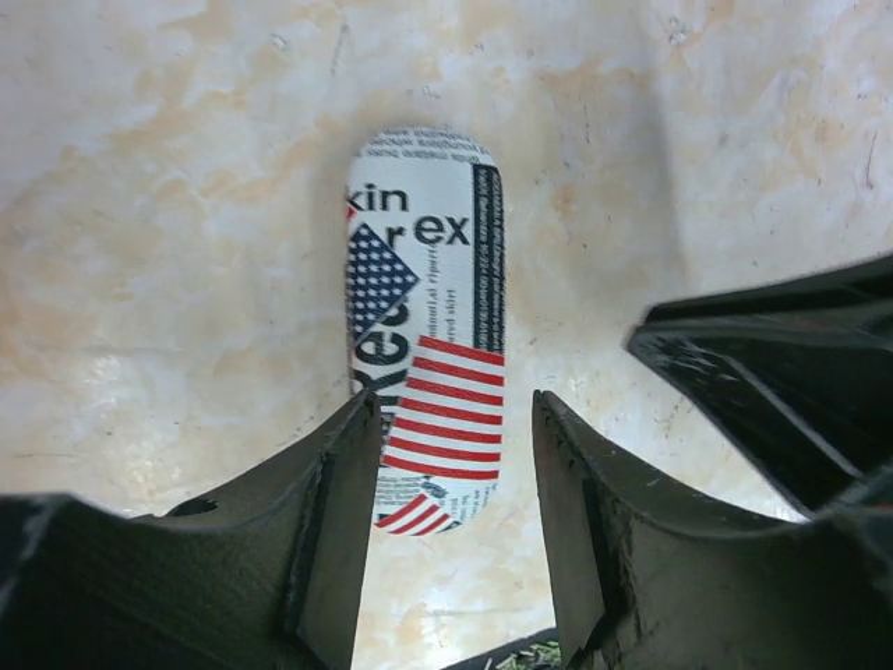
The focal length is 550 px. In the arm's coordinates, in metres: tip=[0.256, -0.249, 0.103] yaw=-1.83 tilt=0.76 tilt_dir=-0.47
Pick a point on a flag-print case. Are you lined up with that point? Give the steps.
Flag-print case: pixel (426, 244)
Spot straight below the gripper: (431, 370)
Offset right in the image ≈ -0.002 m
Offset up in the image ≈ 0.045 m
Image right, in the arm's axes = (cos(yaw), sin(yaw)) = (cos(-1.83), sin(-1.83)) = (-0.256, -0.967)
Image up, in the arm's axes = (-sin(yaw), cos(yaw)) = (0.967, -0.256)
Move = offset right × image right + offset up × image up = -0.002 × (-0.256, -0.967) + 0.045 × (0.967, -0.256) = (0.044, -0.010) m
Goal = tip + move = (0.256, -0.249) + (0.044, -0.010) = (0.300, -0.259) m
Length of the move = √(0.044² + (-0.010)²) = 0.045 m
Lined up (within 0.02 m)? 0.045 ≥ 0.02, so no
